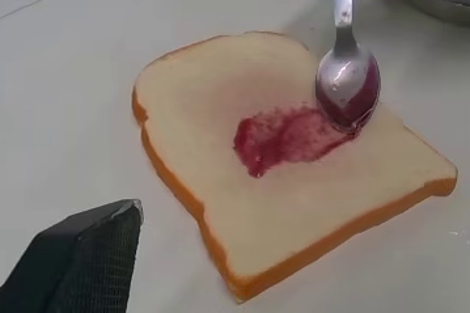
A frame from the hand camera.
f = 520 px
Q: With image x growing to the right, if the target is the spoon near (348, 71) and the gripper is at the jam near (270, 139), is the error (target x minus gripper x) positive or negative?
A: positive
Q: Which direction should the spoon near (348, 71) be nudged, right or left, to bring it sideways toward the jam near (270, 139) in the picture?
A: left
